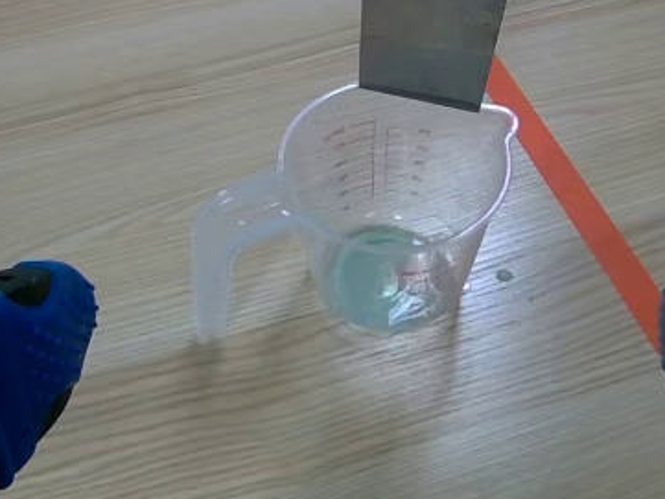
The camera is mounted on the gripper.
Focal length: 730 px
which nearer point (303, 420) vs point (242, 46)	Point (303, 420)
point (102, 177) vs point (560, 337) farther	Point (102, 177)
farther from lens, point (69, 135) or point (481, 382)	Point (69, 135)
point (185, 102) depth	43.6 centimetres
